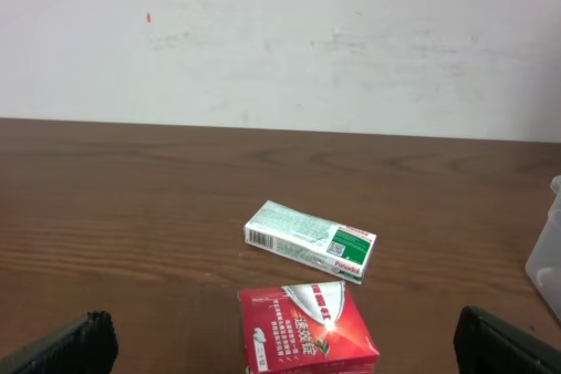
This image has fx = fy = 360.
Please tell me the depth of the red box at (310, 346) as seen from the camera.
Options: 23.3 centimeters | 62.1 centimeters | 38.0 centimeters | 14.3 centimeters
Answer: 23.3 centimeters
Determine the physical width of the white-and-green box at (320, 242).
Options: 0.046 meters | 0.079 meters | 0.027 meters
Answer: 0.046 meters
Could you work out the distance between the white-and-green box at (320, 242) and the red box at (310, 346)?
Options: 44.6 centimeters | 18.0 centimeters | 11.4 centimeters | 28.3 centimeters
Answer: 11.4 centimeters
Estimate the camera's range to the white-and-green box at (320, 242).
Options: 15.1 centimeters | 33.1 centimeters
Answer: 33.1 centimeters
